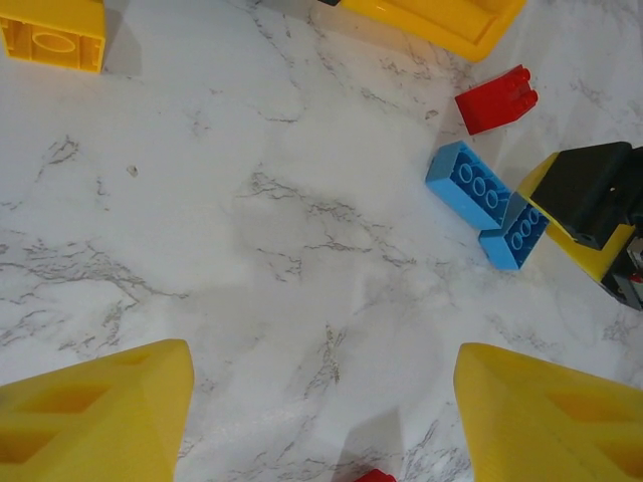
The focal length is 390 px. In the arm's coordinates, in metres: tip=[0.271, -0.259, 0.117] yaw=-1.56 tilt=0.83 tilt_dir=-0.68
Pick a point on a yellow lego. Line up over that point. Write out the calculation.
Yellow lego: pixel (52, 33)
Spot straight below the gripper: (195, 318)
Gap right in the image ≈ -0.061 m
Gap up in the image ≈ 0.105 m
Image right, in the arm's axes = (cos(yaw), sin(yaw)) = (cos(-1.56), sin(-1.56)) = (0.011, -1.000)
Image up, in the arm's axes = (-sin(yaw), cos(yaw)) = (1.000, 0.011)
Move = gap right × image right + gap up × image up = -0.061 × (0.011, -1.000) + 0.105 × (1.000, 0.011) = (0.104, 0.062) m
Target = tip + move = (0.271, -0.259) + (0.104, 0.062) = (0.375, -0.197) m
Distance to move = √(0.104² + 0.062²) = 0.121 m
Lined up already (within 0.02 m)? 0.121 ≥ 0.02, so no
